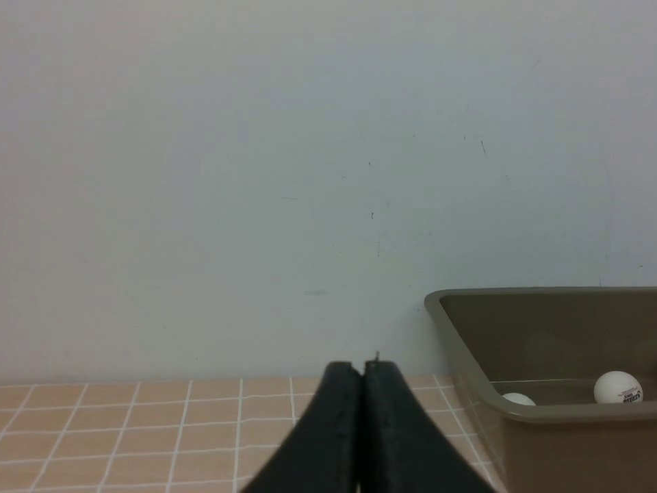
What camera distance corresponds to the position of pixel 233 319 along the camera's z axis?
23.85 inches

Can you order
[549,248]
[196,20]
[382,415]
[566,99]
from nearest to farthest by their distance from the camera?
1. [382,415]
2. [196,20]
3. [566,99]
4. [549,248]

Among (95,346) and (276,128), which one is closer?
(276,128)

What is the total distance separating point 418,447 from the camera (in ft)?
0.274

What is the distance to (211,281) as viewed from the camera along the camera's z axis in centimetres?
59.3

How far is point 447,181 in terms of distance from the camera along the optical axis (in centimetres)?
57.5

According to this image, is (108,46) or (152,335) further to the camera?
(152,335)

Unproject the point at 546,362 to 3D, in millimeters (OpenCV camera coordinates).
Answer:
(216, 115, 605)

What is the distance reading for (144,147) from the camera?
553 mm

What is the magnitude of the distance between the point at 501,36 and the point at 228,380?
16.06 inches

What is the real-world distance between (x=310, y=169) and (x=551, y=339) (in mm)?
288

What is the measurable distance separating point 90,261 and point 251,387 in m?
0.191

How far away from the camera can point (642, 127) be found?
570 mm

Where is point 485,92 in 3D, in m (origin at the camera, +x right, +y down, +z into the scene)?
(0.141, -0.139, 0.553)

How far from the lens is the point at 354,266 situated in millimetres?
596

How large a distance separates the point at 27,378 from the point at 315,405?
603 mm

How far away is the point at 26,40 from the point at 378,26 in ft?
0.955

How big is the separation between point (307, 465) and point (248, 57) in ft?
1.628

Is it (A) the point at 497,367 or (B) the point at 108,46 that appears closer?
(B) the point at 108,46

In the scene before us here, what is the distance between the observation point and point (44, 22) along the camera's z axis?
1.699 feet

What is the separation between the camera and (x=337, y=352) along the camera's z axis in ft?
2.038

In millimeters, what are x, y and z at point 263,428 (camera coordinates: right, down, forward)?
(-55, 155, 527)

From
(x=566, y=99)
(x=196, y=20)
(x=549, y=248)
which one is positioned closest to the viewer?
(x=196, y=20)
